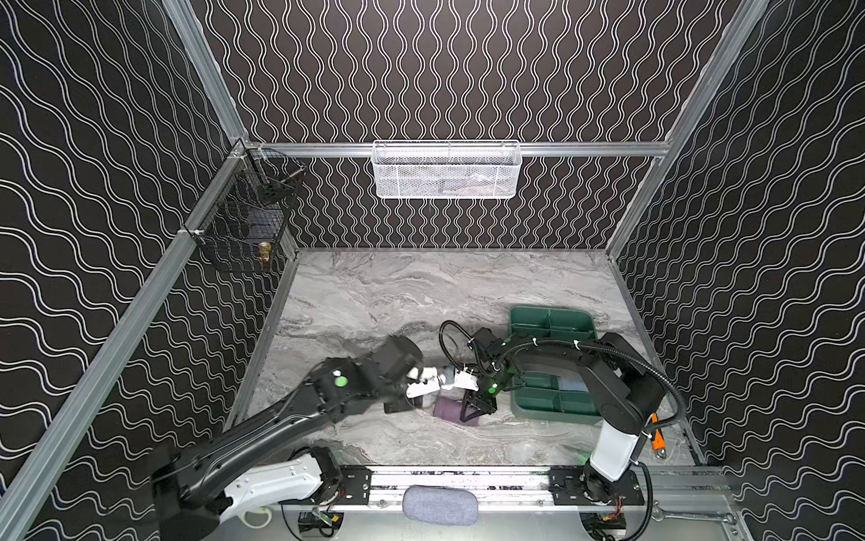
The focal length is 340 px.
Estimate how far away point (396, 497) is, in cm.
74.9
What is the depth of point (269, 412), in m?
0.46
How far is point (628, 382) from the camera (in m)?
0.50
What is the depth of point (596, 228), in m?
1.20
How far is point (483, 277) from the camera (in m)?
1.16
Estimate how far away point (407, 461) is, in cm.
79.9
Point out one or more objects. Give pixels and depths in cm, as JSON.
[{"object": "grey cloth pad", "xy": [430, 503], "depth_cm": 71.3}, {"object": "brass padlock", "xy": [264, 246], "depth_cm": 83.5}, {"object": "black wire basket", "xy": [243, 221], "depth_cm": 95.0}]
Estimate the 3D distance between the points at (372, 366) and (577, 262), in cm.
92.5
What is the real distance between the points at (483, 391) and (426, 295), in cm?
40.7
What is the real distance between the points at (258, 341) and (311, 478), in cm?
57.2
